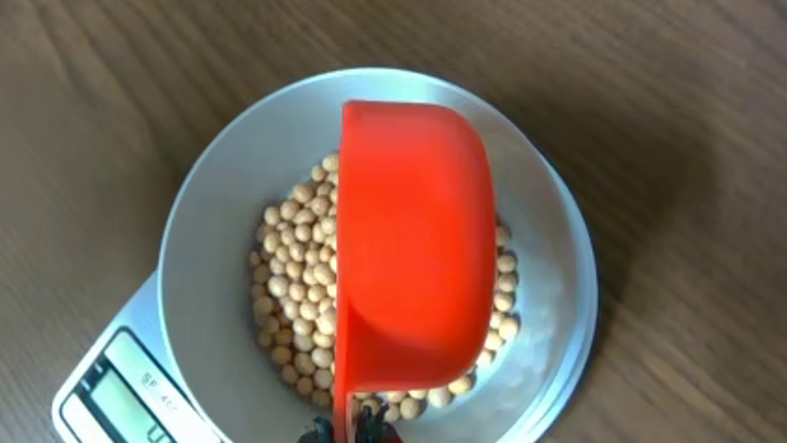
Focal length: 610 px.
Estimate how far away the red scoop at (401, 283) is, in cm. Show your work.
Real size ~ 2.6 cm
Opposite edges: (338, 282), (497, 285)
Size in the image = sqrt((497 - 338)**2 + (285 - 282)**2) = 159 px
Depth = focal length * real size / size in the image = 610 * 2.6 / 159 = 10.0 cm
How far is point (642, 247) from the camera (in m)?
0.23
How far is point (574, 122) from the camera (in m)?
0.24
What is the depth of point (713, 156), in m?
0.23
